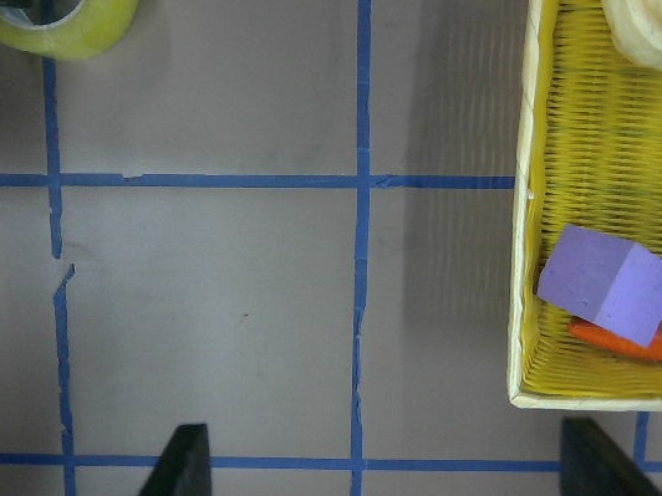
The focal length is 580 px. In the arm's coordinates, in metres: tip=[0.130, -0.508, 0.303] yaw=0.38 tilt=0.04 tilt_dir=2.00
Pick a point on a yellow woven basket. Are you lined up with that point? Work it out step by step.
Yellow woven basket: pixel (627, 144)
Spot straight below the gripper: (357, 273)
Error right in the image ≈ 0.207 m
Error up in the image ≈ 0.096 m
Image right, in the arm's axes = (cos(yaw), sin(yaw)) = (cos(0.38), sin(0.38)) = (0.929, 0.371)
Image up, in the arm's axes = (-sin(yaw), cos(yaw)) = (-0.371, 0.929)
Move = error right × image right + error up × image up = 0.207 × (0.929, 0.371) + 0.096 × (-0.371, 0.929) = (0.157, 0.166) m
New position = tip + move = (0.130, -0.508) + (0.157, 0.166) = (0.287, -0.342) m
Length of the move = √(0.157² + 0.166²) = 0.228 m
Lined up (within 0.02 m)? 0.228 ≥ 0.02, so no
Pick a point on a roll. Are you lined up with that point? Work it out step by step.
Roll: pixel (100, 20)
Spot straight below the gripper: (357, 273)
Error right in the image ≈ -0.174 m
Error up in the image ≈ 0.189 m
Image right, in the arm's axes = (cos(yaw), sin(yaw)) = (cos(0.38), sin(0.38)) = (0.929, 0.371)
Image up, in the arm's axes = (-sin(yaw), cos(yaw)) = (-0.371, 0.929)
Move = error right × image right + error up × image up = -0.174 × (0.929, 0.371) + 0.189 × (-0.371, 0.929) = (-0.232, 0.111) m
New position = tip + move = (0.130, -0.508) + (-0.232, 0.111) = (-0.102, -0.397) m
Length of the move = √((-0.232)² + 0.111²) = 0.257 m
Lined up (within 0.02 m)? 0.257 ≥ 0.02, so no
